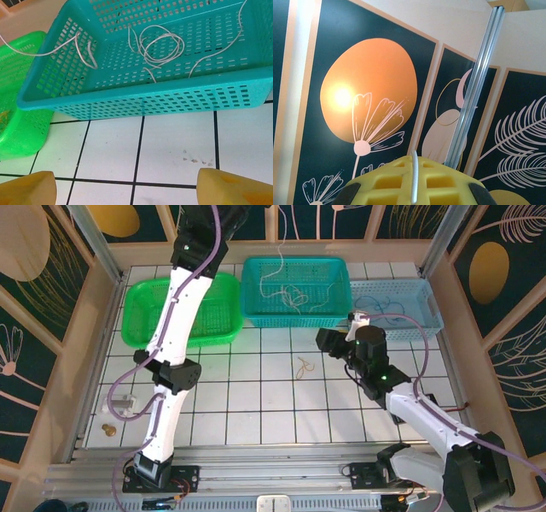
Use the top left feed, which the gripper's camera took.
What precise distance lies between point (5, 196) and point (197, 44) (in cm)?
35.0

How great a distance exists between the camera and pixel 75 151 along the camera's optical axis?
364 millimetres

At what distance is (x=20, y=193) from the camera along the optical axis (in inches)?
2.78

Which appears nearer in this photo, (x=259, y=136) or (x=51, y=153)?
(x=259, y=136)

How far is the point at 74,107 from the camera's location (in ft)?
1.041

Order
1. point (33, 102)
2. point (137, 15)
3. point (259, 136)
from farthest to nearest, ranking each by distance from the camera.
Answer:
1. point (137, 15)
2. point (33, 102)
3. point (259, 136)

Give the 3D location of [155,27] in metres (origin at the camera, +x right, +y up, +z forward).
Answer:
(0.035, 0.141, 0.435)

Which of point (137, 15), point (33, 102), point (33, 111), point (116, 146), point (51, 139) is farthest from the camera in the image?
point (137, 15)

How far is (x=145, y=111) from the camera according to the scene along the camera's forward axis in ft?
1.028

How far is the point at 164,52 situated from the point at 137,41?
7.1 centimetres

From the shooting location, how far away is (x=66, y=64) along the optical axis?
40.3cm

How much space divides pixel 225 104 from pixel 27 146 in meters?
0.303

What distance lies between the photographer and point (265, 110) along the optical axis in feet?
0.897

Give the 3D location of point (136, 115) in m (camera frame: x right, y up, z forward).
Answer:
(-0.001, -0.019, 0.335)

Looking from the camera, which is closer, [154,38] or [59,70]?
[59,70]

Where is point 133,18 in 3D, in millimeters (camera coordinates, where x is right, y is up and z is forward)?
(-5, 160, 439)

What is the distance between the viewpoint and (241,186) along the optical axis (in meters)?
0.077

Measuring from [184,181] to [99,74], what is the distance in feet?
0.825

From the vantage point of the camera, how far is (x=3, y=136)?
1.006 feet

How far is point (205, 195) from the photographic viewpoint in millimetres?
87

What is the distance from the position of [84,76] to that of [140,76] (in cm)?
11.3

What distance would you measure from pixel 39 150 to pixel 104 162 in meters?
0.146

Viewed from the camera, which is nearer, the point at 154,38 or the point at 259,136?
the point at 259,136
